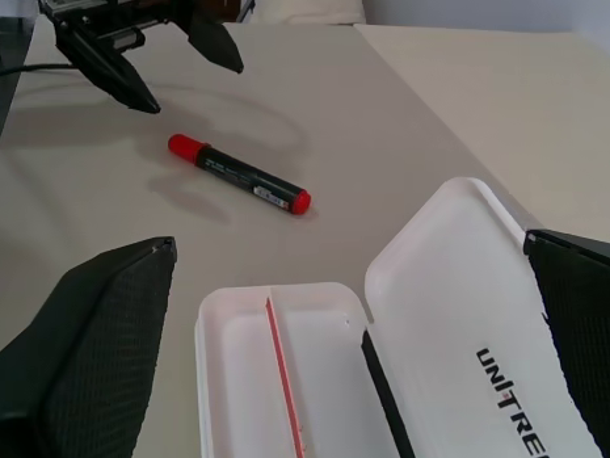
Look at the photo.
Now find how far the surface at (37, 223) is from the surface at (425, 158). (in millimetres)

298mm

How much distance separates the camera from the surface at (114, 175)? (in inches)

14.3in

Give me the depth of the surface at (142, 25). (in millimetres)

336mm

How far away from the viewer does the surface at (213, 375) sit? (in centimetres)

24.5cm

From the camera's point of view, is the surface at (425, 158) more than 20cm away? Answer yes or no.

yes

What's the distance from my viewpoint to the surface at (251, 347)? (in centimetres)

26.6cm

